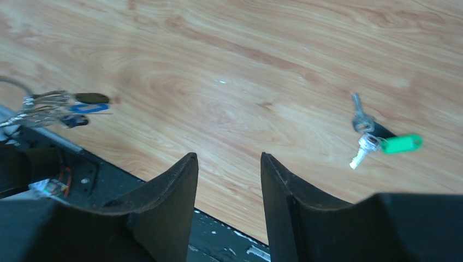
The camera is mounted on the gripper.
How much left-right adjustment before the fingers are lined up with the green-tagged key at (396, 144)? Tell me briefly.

Approximately 0.225 m right.

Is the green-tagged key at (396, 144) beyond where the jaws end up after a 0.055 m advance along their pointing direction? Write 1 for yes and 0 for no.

1

